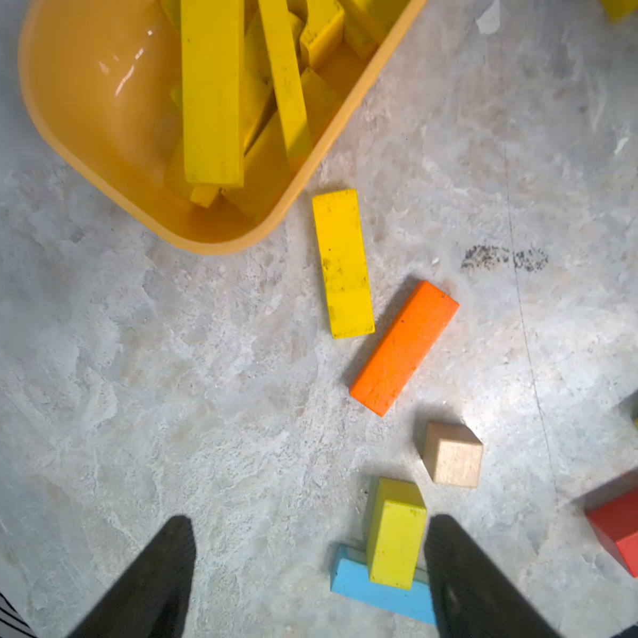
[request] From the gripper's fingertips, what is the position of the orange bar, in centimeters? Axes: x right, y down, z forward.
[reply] 7.9, -5.9, 14.1
